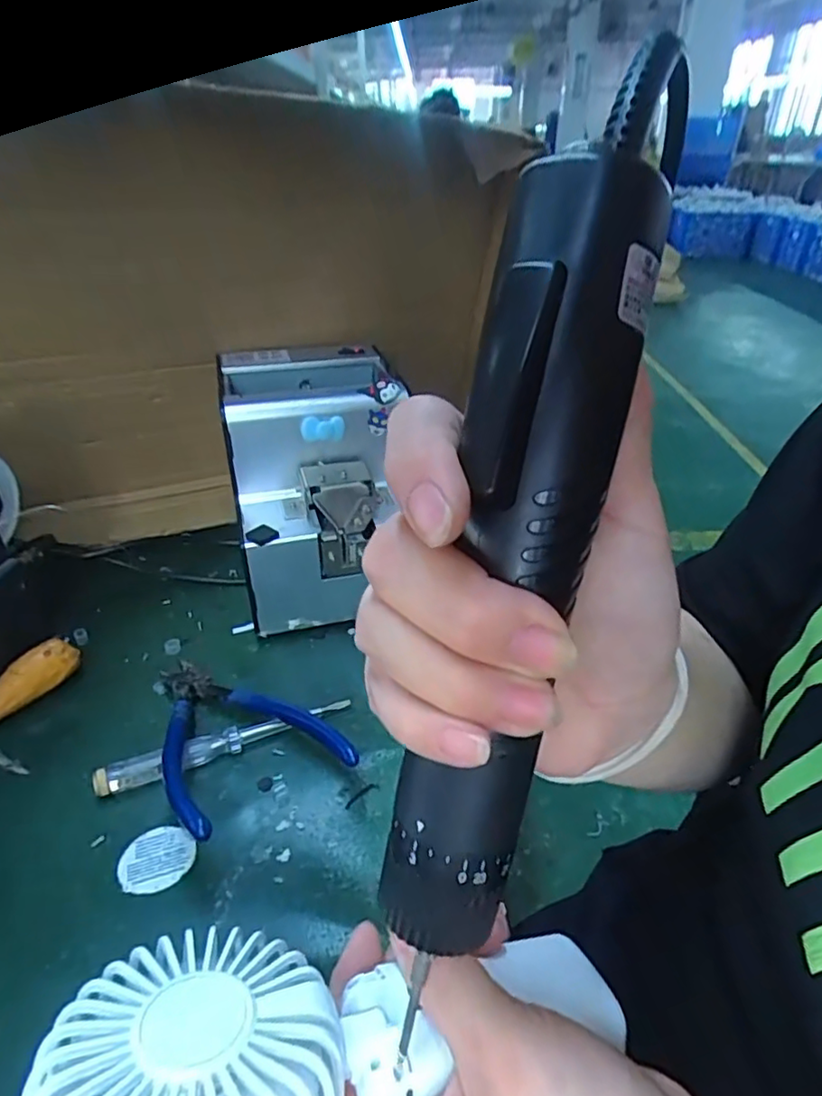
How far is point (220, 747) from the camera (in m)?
0.335
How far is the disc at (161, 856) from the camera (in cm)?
29.2
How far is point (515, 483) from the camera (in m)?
0.133
